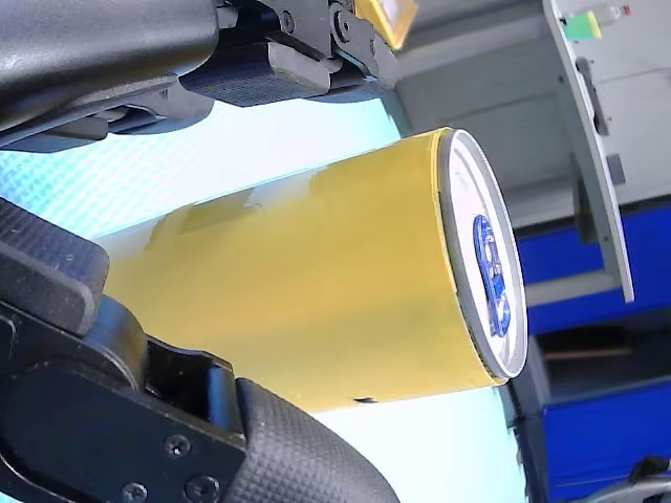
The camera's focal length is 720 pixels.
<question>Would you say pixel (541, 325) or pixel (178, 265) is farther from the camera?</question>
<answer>Pixel (541, 325).</answer>
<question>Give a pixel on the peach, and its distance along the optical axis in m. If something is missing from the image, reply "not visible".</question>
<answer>not visible</answer>
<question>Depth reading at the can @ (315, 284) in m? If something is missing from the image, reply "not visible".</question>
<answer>0.14 m.</answer>
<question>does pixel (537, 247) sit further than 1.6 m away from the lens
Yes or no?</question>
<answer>Yes.</answer>
